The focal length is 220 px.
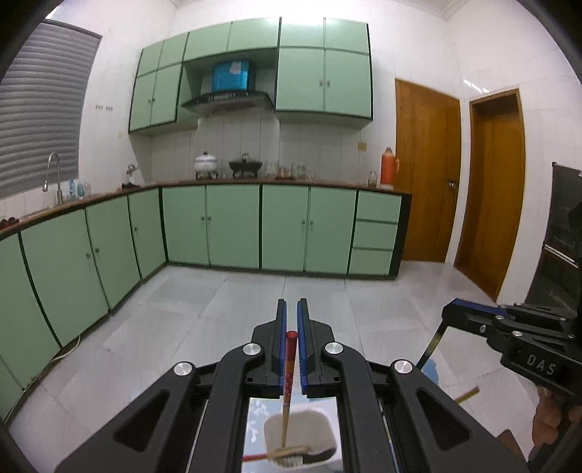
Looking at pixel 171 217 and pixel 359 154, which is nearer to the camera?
pixel 171 217

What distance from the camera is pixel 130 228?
4.463 ft

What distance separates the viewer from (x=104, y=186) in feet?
4.819

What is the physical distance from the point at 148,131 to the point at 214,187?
1136 mm

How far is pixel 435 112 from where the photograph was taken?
68.24 inches

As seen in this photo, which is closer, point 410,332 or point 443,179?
point 410,332

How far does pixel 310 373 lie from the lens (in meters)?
0.070

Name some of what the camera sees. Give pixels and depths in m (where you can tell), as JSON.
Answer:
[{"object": "red chopstick", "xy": [288, 367]}, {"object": "white utensil holder", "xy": [302, 433], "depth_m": 0.186}]

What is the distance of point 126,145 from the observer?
1649mm

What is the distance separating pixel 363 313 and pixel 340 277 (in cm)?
53.2

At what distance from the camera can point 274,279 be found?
1.826 m

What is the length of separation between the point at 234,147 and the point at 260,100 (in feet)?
1.989

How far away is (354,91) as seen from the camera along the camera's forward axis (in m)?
1.415

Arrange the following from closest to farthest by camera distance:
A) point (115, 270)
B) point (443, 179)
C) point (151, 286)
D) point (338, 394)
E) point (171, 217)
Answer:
point (338, 394), point (115, 270), point (151, 286), point (171, 217), point (443, 179)

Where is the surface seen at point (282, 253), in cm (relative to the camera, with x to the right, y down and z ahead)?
(-7.3, 4.5, 182.4)

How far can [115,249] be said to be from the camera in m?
1.187

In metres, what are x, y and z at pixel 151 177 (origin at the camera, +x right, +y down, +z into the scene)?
(-1.661, -0.833, 2.194)

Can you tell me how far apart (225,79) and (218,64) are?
21.0 cm
